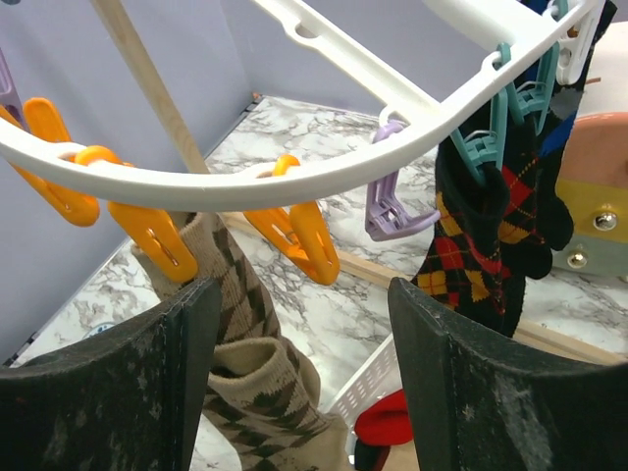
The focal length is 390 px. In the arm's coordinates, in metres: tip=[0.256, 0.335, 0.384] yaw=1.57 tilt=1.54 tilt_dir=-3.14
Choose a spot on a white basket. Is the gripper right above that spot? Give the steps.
White basket: pixel (376, 380)
Going straight down, the gripper lands at: (366, 450)
Offset right in the image ≈ 0.018 m
Offset up in the image ≈ 0.071 m
Image right, in the arm's axes = (cos(yaw), sin(yaw)) = (cos(1.57), sin(1.57)) = (0.001, 1.000)
Image up, in the arm's axes = (-sin(yaw), cos(yaw)) = (-1.000, 0.001)
Move = offset right * image right + offset up * image up = 0.018 * (0.001, 1.000) + 0.071 * (-1.000, 0.001) = (-0.071, 0.018) m
New position = tip + move = (0.256, 0.335) + (-0.071, 0.018) = (0.185, 0.353) m
Distance to move = sqrt((-0.071)^2 + 0.018^2) = 0.073 m
Lined up (within 0.02 m)? 0.073 >= 0.02, so no
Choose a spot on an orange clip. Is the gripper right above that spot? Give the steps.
Orange clip: pixel (299, 233)
Going straight down, the gripper lands at: (366, 450)
Offset right in the image ≈ 0.001 m
Offset up in the image ≈ 0.017 m
Image right, in the arm's axes = (cos(yaw), sin(yaw)) = (cos(1.57), sin(1.57)) = (0.001, 1.000)
Image up, in the arm's axes = (-sin(yaw), cos(yaw)) = (-1.000, 0.001)
Move = offset right * image right + offset up * image up = 0.001 * (0.001, 1.000) + 0.017 * (-1.000, 0.001) = (-0.017, 0.001) m
New position = tip + move = (0.256, 0.335) + (-0.017, 0.001) = (0.239, 0.336) m
Distance to move = sqrt((-0.017)^2 + 0.001^2) = 0.017 m
Lined up (within 0.02 m)? 0.017 < 0.02, so yes
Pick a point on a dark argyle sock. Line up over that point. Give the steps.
Dark argyle sock: pixel (458, 274)
Going straight down, the gripper lands at: (366, 450)
Offset right in the image ≈ 0.100 m
Offset up in the image ≈ 0.100 m
Image right, in the arm's axes = (cos(yaw), sin(yaw)) = (cos(1.57), sin(1.57)) = (0.001, 1.000)
Image up, in the arm's axes = (-sin(yaw), cos(yaw)) = (-1.000, 0.001)
Move = offset right * image right + offset up * image up = 0.100 * (0.001, 1.000) + 0.100 * (-1.000, 0.001) = (-0.100, 0.100) m
New position = tip + move = (0.256, 0.335) + (-0.100, 0.100) = (0.156, 0.435) m
Distance to move = sqrt((-0.100)^2 + 0.100^2) = 0.141 m
Already lined up (within 0.02 m)? 0.141 >= 0.02, so no
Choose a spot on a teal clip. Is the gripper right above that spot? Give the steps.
Teal clip: pixel (531, 98)
Going straight down, the gripper lands at: (366, 450)
Offset right in the image ≈ 0.132 m
Offset up in the image ≈ 0.126 m
Image right, in the arm's axes = (cos(yaw), sin(yaw)) = (cos(1.57), sin(1.57)) = (0.001, 1.000)
Image up, in the arm's axes = (-sin(yaw), cos(yaw)) = (-1.000, 0.001)
Move = offset right * image right + offset up * image up = 0.132 * (0.001, 1.000) + 0.126 * (-1.000, 0.001) = (-0.126, 0.132) m
New position = tip + move = (0.256, 0.335) + (-0.126, 0.132) = (0.130, 0.467) m
Distance to move = sqrt((-0.126)^2 + 0.132^2) = 0.182 m
Lined up (within 0.02 m)? 0.182 >= 0.02, so no
